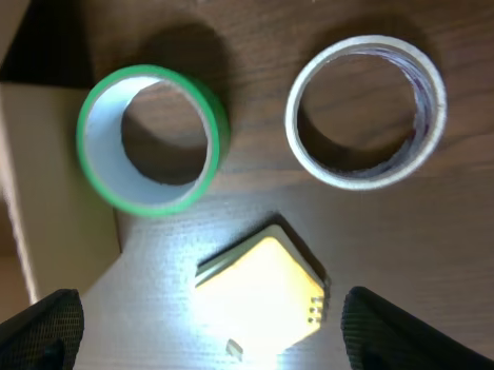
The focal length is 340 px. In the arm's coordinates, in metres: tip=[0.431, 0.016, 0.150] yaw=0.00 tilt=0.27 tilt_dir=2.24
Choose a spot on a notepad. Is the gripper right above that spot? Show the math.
Notepad: at (259, 286)
Going straight down, the gripper lands at: (248, 188)
Gap right in the image ~ 0.012 m
Gap up in the image ~ -0.066 m
Image right, in the arm's axes = (cos(yaw), sin(yaw)) = (cos(0.00), sin(0.00)) = (1.000, 0.000)
Image up, in the arm's axes = (-sin(yaw), cos(yaw)) = (0.000, 1.000)
Move = gap right * image right + gap up * image up = 0.012 * (1.000, 0.000) + (-0.066) * (0.000, 1.000) = (0.012, -0.066) m
Target = tip + move = (0.431, 0.016) + (0.012, -0.066) = (0.443, -0.050) m
Distance to move = sqrt(0.012**2 + (-0.066)**2) = 0.067 m
Lined up (within 0.02 m)? 0.067 >= 0.02, so no
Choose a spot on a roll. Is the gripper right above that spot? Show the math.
Roll: at (383, 46)
Going straight down, the gripper lands at: (248, 188)
Gap right in the image ~ 0.077 m
Gap up in the image ~ 0.092 m
Image right, in the arm's axes = (cos(yaw), sin(yaw)) = (cos(0.00), sin(0.00)) = (1.000, 0.000)
Image up, in the arm's axes = (-sin(yaw), cos(yaw)) = (0.000, 1.000)
Move = gap right * image right + gap up * image up = 0.077 * (1.000, 0.000) + 0.092 * (0.000, 1.000) = (0.077, 0.092) m
Target = tip + move = (0.431, 0.016) + (0.077, 0.092) = (0.508, 0.108) m
Distance to move = sqrt(0.077**2 + 0.092**2) = 0.120 m
Lined up (within 0.02 m)? 0.120 >= 0.02, so no
